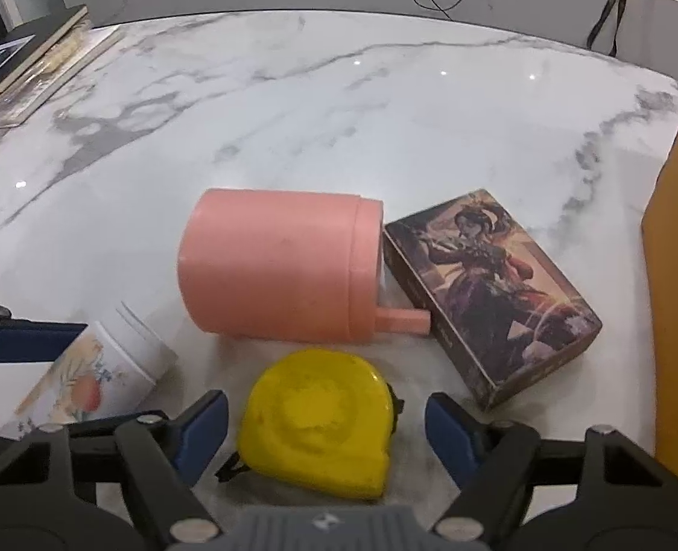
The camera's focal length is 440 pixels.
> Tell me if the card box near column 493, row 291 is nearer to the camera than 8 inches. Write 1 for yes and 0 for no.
1
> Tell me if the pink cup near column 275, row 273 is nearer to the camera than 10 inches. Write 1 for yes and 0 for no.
1
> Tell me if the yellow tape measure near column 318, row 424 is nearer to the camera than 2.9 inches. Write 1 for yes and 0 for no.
0
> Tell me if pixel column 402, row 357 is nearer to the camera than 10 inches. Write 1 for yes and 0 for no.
1
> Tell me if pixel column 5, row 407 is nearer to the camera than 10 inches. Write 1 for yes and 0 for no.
1
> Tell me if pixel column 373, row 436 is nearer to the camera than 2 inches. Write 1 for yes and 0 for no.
0
